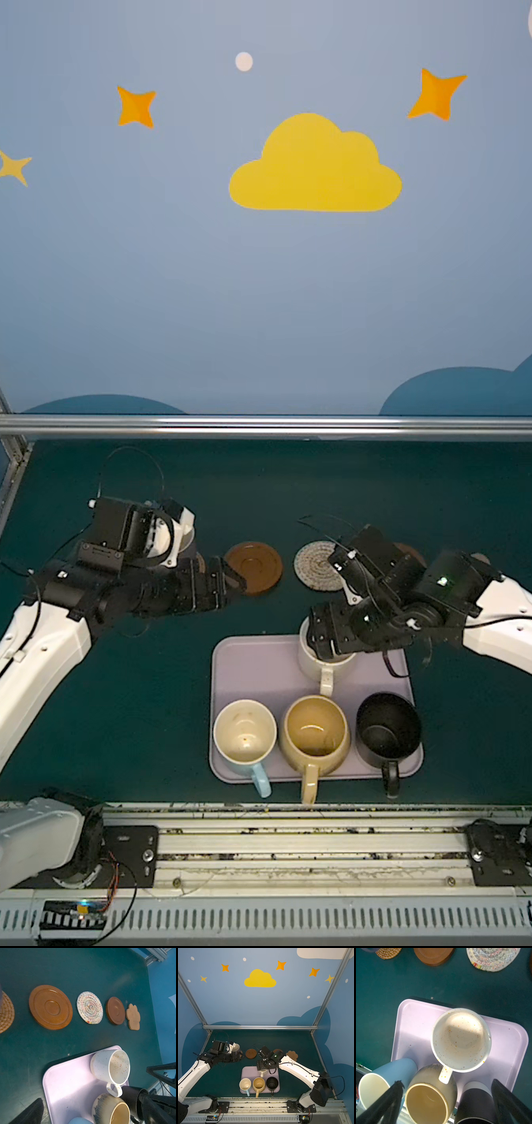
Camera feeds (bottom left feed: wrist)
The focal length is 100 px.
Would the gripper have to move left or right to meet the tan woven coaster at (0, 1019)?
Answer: Left.
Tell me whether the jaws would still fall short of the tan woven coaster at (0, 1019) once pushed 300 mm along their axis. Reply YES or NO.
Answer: NO.
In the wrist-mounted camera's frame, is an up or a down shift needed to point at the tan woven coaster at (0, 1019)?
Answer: Up.
